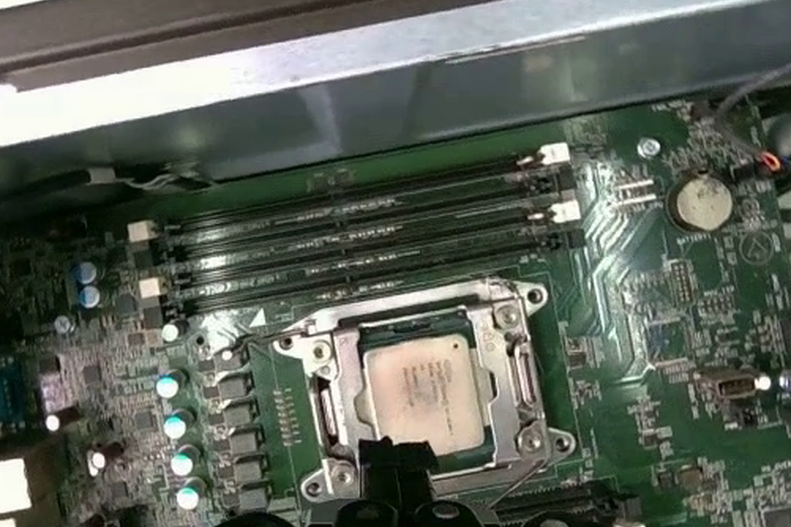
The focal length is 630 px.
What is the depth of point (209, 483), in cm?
23.3
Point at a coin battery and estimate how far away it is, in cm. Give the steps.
Pixel: (703, 201)
Edges: (667, 201), (733, 201)
Size in pixels = 733 - 667 = 66 px
True size ≈ 2.3 cm
Distance = focal length × true size / size in pixels = 630 × 2.3 / 66 = 22.0 cm
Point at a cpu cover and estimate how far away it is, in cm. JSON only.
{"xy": [513, 379], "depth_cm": 22.5}
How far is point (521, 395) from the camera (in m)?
0.225
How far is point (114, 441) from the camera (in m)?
0.234
